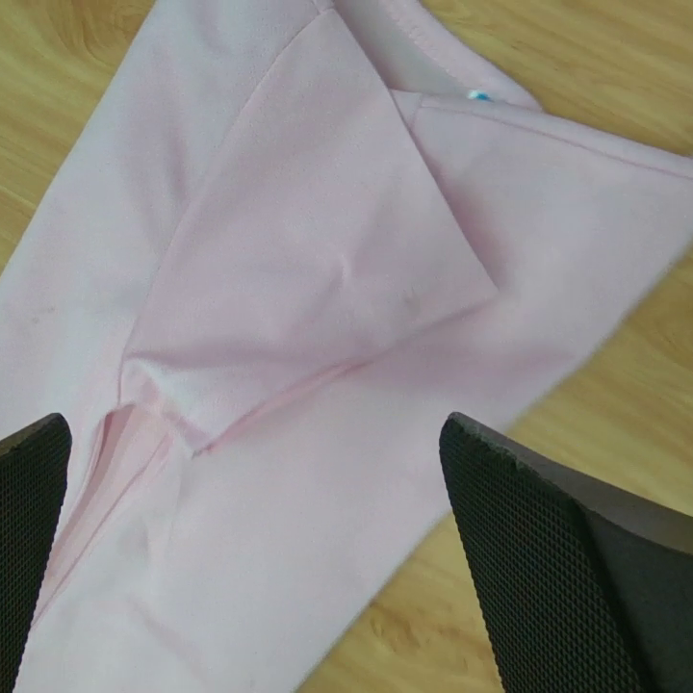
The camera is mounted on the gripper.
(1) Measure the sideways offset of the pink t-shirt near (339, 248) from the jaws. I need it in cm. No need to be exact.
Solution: Right 3 centimeters
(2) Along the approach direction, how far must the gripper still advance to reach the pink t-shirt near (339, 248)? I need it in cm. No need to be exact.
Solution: 12 centimeters
